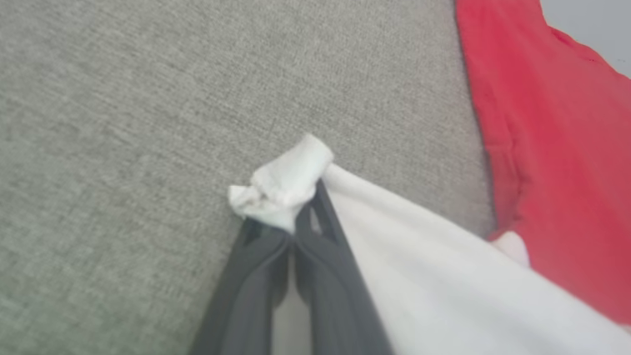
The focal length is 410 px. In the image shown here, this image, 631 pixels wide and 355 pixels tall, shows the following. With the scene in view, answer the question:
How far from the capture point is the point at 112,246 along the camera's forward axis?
0.086m

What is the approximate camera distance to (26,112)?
0.091 metres

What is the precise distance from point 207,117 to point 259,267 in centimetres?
5.5

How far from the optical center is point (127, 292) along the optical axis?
84mm

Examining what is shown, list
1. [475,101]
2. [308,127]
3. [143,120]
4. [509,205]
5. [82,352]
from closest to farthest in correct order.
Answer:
[82,352] < [143,120] < [308,127] < [509,205] < [475,101]

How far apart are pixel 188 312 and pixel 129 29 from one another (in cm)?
8.4

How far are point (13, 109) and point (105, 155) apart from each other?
0.023m

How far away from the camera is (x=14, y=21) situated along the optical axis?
3.99 inches

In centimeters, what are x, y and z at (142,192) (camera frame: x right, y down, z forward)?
(-4.0, 0.4, 9.4)

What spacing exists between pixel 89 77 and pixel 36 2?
0.030 m

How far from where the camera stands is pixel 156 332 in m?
0.083

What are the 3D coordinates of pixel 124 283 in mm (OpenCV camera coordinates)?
(-40, 22, 84)

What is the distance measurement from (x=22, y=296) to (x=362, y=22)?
15.7 centimetres

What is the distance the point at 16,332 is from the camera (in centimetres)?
7.3

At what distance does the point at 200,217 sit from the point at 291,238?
0.028 m

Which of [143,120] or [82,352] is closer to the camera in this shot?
[82,352]

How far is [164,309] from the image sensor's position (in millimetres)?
85

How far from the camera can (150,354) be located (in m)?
0.081

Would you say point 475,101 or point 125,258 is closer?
point 125,258

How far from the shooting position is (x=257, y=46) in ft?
0.451

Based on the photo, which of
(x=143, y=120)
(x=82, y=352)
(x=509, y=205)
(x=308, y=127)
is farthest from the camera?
(x=509, y=205)

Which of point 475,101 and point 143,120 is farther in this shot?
point 475,101

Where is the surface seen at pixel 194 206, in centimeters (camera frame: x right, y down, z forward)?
(-2.9, 0.7, 9.9)
